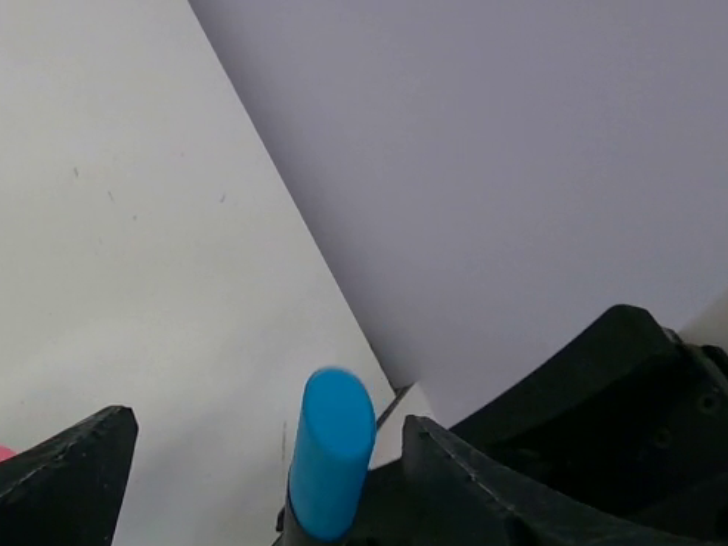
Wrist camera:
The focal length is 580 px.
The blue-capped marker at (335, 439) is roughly 1.6 centimetres across.
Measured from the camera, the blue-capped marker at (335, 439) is 12.1 centimetres away.
